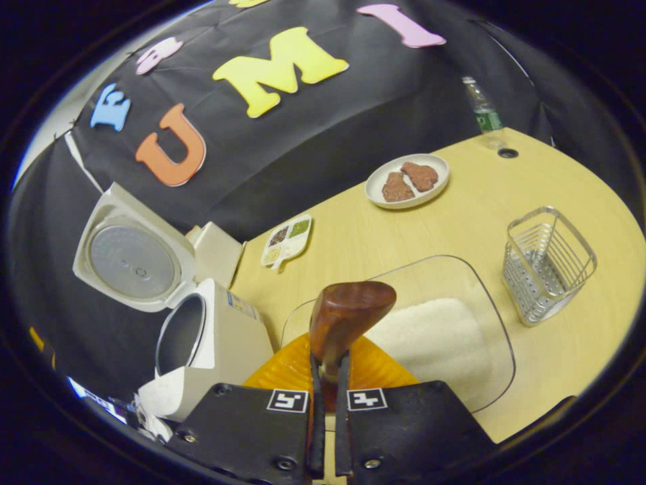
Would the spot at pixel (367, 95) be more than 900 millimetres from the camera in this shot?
no
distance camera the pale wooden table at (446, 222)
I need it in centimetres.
about 31.9 centimetres
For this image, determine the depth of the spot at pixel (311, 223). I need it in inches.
about 22.7 inches
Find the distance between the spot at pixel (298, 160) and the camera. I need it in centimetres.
about 61.3 centimetres
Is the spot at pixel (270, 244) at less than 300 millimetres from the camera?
no
